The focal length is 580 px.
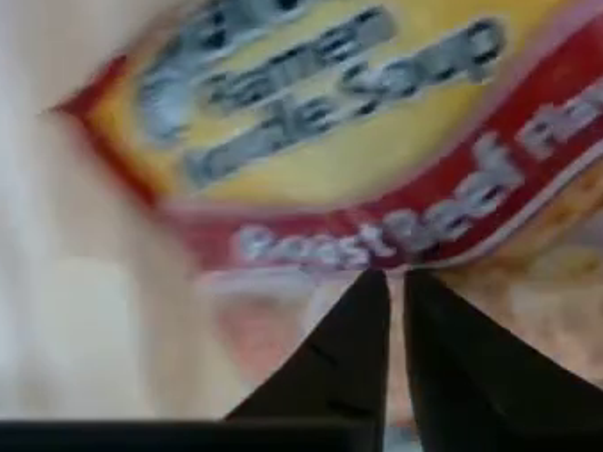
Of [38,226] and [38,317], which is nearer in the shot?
[38,226]

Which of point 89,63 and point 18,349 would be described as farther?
point 18,349

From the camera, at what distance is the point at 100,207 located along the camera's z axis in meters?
0.187

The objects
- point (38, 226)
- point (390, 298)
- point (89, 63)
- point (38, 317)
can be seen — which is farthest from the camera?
point (38, 317)

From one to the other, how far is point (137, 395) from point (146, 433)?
0.643 feet

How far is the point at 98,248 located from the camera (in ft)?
0.640

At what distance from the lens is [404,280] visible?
101 mm

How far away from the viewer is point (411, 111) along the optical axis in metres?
0.096

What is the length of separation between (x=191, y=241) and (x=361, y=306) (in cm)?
5.3

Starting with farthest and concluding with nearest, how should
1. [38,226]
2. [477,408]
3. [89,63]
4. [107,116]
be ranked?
[38,226], [89,63], [107,116], [477,408]

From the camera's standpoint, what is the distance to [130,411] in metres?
0.225

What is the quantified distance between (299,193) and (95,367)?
14.6 cm

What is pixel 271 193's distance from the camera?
11.3 cm

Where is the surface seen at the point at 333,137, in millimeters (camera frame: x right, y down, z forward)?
(6, -16, 103)

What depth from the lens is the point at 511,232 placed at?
0.314ft

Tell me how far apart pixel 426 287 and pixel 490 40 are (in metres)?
0.041

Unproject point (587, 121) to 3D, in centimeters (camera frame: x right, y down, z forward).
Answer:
(4.4, -1.6, 8.5)

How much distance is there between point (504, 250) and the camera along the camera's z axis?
0.098 m

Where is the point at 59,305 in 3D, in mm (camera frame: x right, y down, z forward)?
(-85, 28, 214)

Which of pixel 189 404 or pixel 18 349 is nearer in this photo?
pixel 189 404

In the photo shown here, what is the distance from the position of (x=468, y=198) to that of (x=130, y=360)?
155mm

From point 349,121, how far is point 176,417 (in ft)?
0.505

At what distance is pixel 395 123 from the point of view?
98mm
